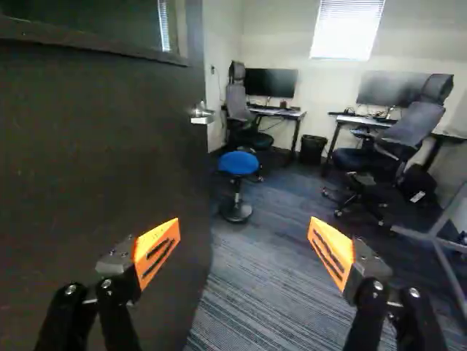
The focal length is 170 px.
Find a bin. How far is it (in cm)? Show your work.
Pixel: (313, 148)
Edges: (300, 149), (321, 152)
Apparent size = √((321 − 300)² + (152 − 149)²) = 21 px
Physical size ≈ 30.9 cm
Depth = focal length × physical size / apparent size = 170 × 30.9 / 21 = 250.1 cm
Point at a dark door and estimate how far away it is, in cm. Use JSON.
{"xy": [95, 161], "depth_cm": 28.4}
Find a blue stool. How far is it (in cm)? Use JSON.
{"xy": [238, 164], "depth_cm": 133.1}
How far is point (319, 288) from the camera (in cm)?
108.7
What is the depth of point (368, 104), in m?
2.183
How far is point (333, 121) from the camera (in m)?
2.566
